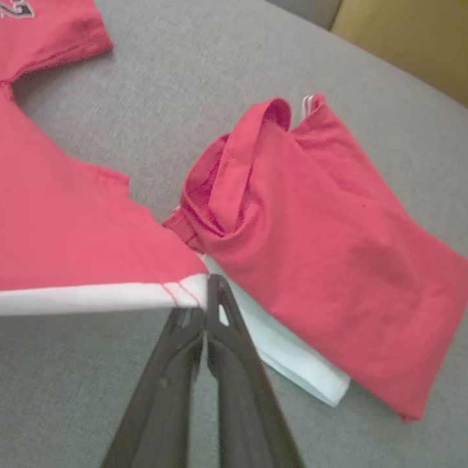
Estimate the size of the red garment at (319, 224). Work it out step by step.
True size ≈ 20.9 cm
Edges: (218, 139), (452, 336)
Size in the image = √((452 − 218)² + (336 − 139)²) = 306 px
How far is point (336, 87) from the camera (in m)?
0.306
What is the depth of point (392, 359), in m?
0.200
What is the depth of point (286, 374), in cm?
20.9
